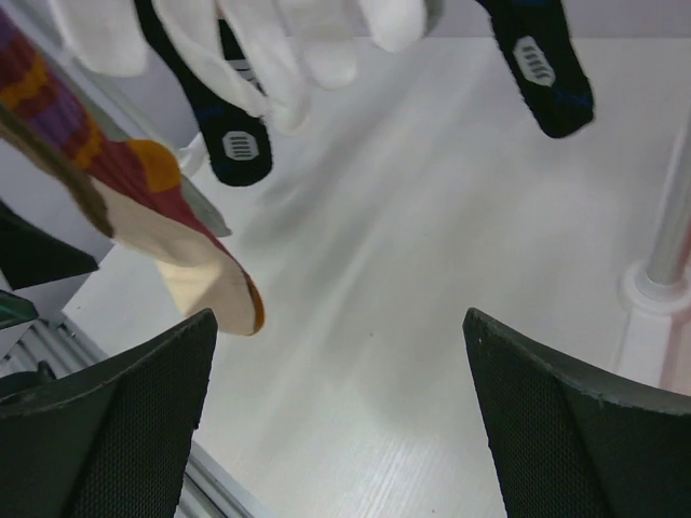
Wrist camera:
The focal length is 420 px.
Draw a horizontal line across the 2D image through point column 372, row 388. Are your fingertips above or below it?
In the 2D image, the fingertips are above point column 372, row 388.

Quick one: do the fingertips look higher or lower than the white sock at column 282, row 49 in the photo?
In the photo, the fingertips appear lower than the white sock at column 282, row 49.

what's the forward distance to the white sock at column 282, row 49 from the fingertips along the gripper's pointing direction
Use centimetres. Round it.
11cm forward.

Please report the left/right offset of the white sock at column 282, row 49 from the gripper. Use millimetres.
Just about 24mm left.

